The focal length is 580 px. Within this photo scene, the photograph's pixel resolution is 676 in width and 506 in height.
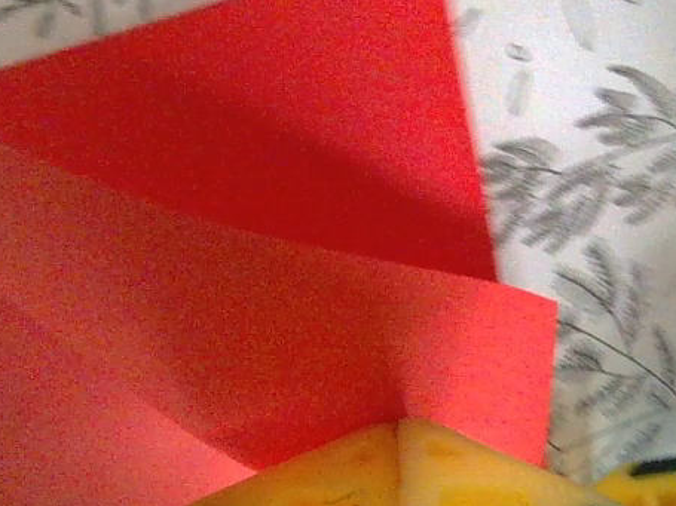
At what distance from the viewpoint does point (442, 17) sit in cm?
8.9

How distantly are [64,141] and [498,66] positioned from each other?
6.9 cm

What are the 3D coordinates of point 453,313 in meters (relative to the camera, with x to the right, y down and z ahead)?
(0.018, 0.009, 0.089)

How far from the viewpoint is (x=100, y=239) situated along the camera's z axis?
6.5 cm

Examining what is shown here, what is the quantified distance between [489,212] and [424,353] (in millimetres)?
33

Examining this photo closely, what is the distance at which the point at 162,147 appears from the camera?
7.2cm

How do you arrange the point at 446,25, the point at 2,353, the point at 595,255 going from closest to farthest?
the point at 2,353
the point at 446,25
the point at 595,255

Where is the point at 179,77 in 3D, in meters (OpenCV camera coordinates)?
(-0.019, -0.022, 0.072)

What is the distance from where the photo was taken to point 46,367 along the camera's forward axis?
67 millimetres

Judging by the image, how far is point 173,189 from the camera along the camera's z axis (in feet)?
0.236

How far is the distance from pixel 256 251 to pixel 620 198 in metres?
0.089

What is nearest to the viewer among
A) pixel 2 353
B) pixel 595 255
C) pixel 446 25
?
pixel 2 353

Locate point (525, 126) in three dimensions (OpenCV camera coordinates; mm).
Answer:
(35, -23, 104)

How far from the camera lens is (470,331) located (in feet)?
0.303

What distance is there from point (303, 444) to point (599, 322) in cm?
8.3

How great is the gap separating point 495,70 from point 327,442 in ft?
0.220

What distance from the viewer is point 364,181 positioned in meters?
0.084

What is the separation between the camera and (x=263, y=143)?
77 millimetres

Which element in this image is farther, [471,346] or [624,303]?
[624,303]

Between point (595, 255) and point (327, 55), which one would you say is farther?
point (595, 255)

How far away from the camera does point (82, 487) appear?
0.073 meters

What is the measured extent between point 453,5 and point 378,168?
0.031m

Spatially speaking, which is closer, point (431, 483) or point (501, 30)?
point (431, 483)
